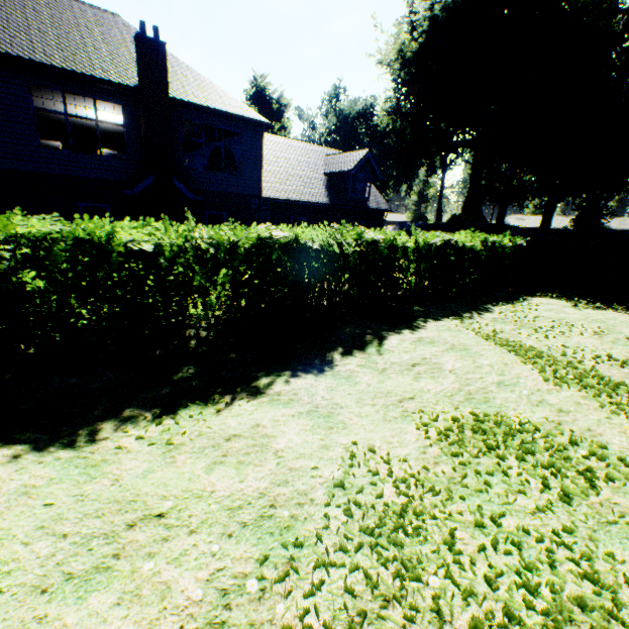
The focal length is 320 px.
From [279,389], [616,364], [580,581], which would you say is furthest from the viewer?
[616,364]

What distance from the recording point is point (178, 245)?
20.8 feet

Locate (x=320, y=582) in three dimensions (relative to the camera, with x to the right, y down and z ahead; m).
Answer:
(0.05, 2.10, 2.51)

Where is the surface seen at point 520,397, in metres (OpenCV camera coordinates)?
(3.51, 1.41, 5.47)

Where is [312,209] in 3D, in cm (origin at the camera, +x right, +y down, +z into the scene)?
(-11, -632, 1951)

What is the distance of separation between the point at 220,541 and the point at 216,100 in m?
17.5

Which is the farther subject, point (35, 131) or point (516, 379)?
point (35, 131)

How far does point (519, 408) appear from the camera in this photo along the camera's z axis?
5.19m

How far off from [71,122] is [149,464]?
21.6 meters

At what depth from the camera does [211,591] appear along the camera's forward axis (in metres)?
2.48

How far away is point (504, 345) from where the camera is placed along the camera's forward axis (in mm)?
7326

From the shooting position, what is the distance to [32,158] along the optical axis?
11590 millimetres

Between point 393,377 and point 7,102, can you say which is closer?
point 393,377

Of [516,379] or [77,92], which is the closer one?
[516,379]

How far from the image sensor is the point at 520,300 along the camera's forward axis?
1260 cm

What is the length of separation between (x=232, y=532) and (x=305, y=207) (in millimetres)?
18220

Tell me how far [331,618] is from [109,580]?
68.8 inches

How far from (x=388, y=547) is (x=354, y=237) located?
24.3 ft

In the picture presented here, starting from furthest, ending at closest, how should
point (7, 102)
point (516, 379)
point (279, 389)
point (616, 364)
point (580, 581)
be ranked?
point (7, 102) > point (616, 364) > point (516, 379) > point (279, 389) > point (580, 581)

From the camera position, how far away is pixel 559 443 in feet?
14.3

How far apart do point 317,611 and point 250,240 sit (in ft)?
19.9

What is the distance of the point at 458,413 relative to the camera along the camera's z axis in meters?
5.12

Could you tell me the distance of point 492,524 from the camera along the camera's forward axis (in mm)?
3125
